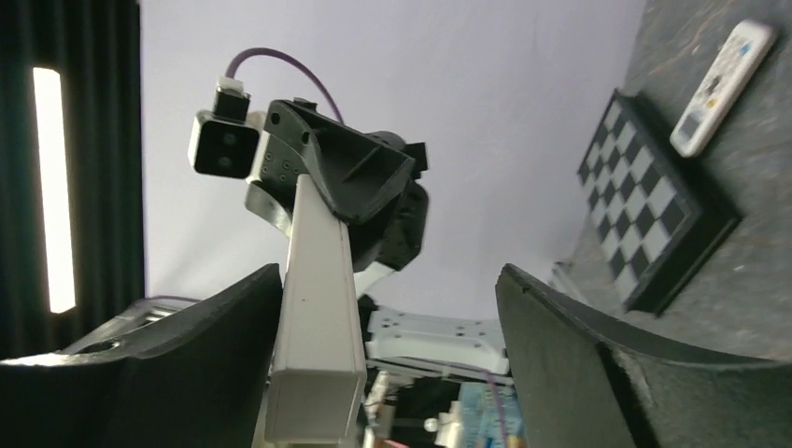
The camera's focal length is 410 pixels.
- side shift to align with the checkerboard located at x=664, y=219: 0.295 meters right.
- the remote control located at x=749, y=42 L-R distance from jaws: 0.335 meters right.
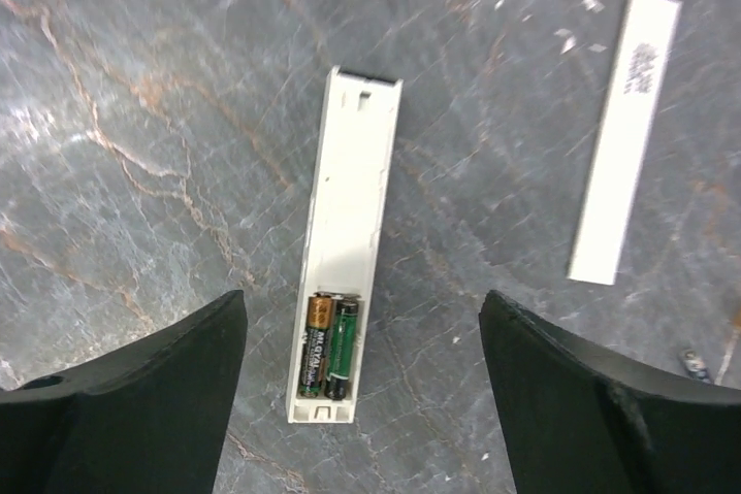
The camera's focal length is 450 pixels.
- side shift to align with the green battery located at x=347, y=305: 0.007 meters left.
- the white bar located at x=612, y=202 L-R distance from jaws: 0.133 meters right.
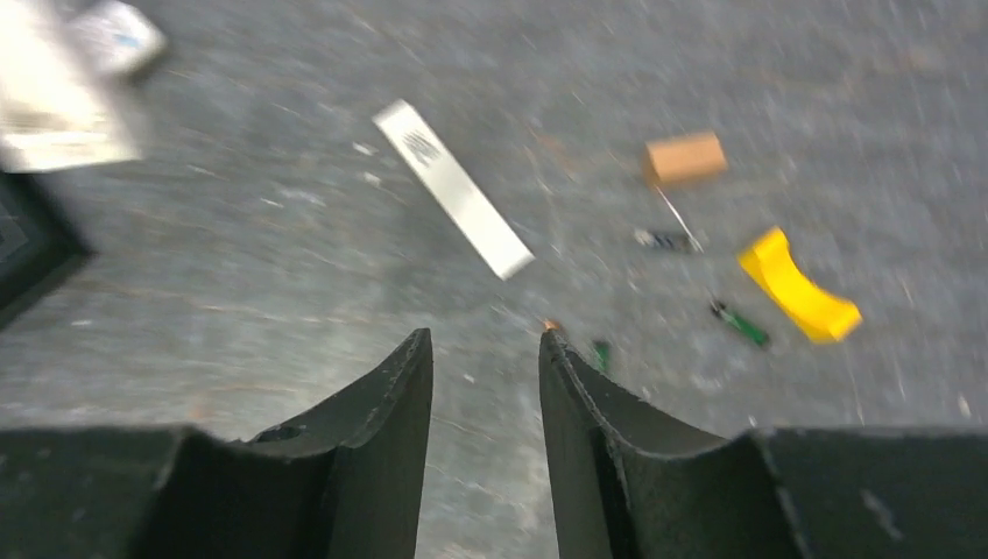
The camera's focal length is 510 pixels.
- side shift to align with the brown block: 0.134 meters right.
